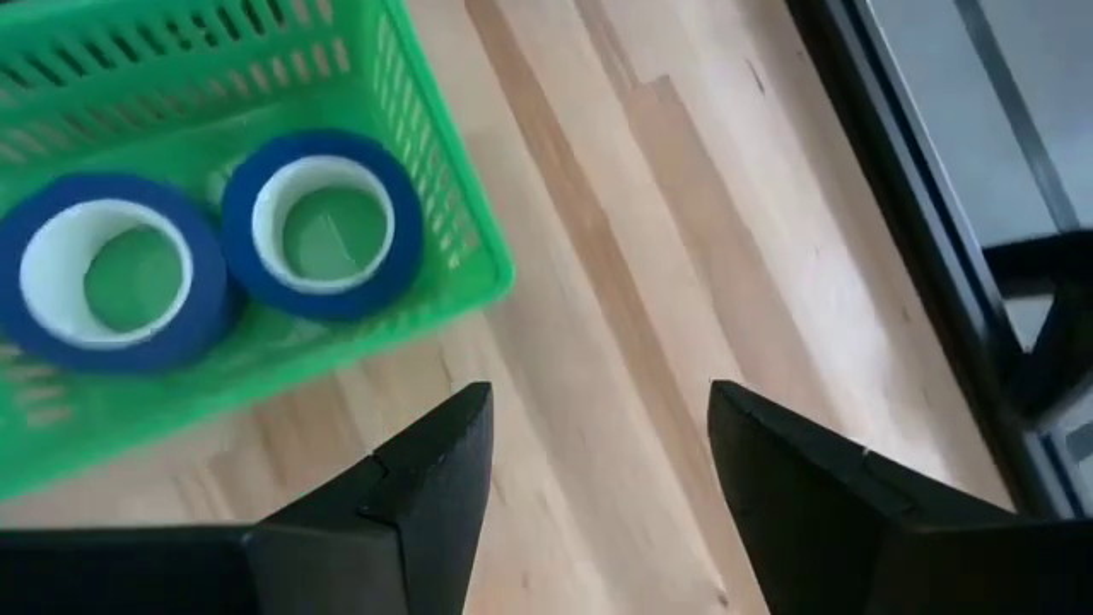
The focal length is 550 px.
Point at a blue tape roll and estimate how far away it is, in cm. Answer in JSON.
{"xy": [89, 205], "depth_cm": 16.0}
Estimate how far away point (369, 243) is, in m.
0.200
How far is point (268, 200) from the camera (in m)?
0.174
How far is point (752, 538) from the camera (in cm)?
8.8
